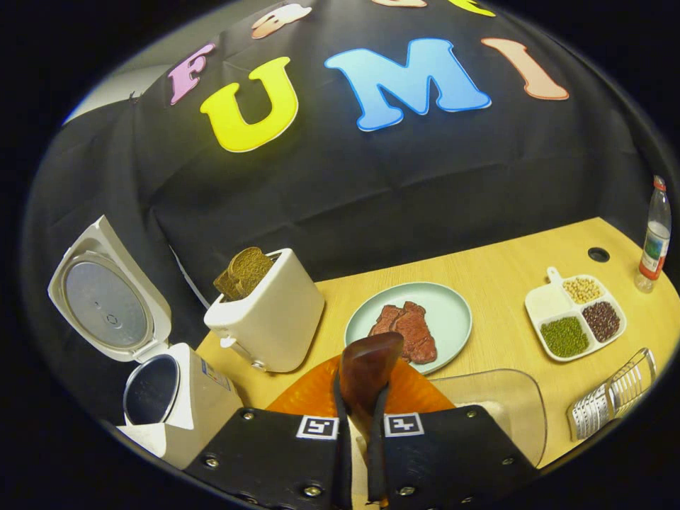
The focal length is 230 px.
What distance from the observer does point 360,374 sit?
0.082m

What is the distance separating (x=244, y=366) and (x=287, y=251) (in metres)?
0.294

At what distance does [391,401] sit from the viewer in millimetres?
80

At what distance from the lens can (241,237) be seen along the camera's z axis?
25.13 inches

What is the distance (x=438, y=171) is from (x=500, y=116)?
240mm

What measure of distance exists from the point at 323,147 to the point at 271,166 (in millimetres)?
145

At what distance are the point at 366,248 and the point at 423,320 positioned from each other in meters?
0.300

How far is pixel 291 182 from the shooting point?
1.744ft

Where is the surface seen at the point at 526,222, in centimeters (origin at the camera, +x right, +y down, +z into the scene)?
(47.8, -9.9, 43.4)

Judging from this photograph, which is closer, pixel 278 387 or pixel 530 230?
pixel 278 387

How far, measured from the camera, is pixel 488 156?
1.276 feet

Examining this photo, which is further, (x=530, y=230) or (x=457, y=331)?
(x=530, y=230)

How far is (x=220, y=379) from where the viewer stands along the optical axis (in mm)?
275

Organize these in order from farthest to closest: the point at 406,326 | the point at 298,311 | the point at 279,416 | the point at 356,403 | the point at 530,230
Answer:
the point at 530,230 > the point at 298,311 > the point at 406,326 > the point at 356,403 > the point at 279,416

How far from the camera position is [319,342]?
0.391 meters

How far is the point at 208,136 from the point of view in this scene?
49.4 cm

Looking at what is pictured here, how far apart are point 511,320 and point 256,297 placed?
38.2 cm

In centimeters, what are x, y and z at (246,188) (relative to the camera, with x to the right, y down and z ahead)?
(-25.7, -20.4, 56.0)

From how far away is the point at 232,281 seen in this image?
33.1 centimetres

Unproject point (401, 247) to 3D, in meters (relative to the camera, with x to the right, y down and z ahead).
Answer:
(0.155, -0.022, 0.559)

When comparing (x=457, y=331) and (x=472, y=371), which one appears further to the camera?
(x=457, y=331)

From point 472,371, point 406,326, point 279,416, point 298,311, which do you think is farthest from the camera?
point 298,311

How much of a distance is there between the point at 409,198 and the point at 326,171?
0.207m
